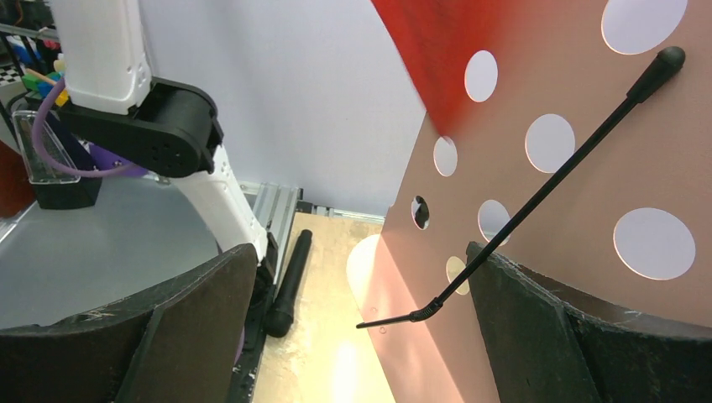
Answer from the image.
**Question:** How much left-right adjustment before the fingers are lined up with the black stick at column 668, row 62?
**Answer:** Estimate: 3.0 inches to the right.

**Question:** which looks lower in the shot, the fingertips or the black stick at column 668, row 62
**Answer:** The fingertips are lower in the shot.

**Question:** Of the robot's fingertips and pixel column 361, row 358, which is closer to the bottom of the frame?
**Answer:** Pixel column 361, row 358 is closer to the bottom edge than the robot's fingertips.

